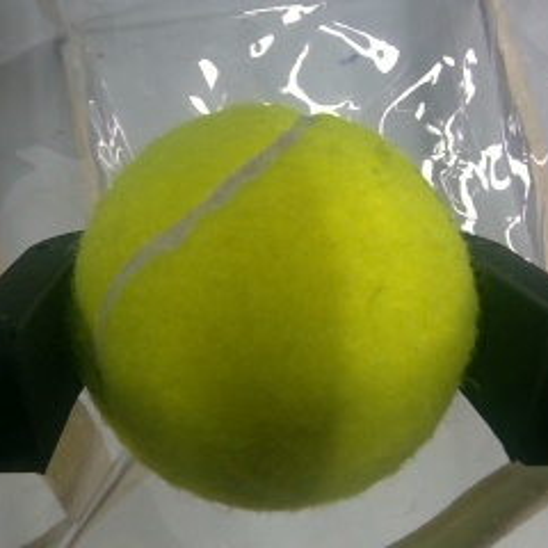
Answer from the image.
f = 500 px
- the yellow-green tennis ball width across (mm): 64
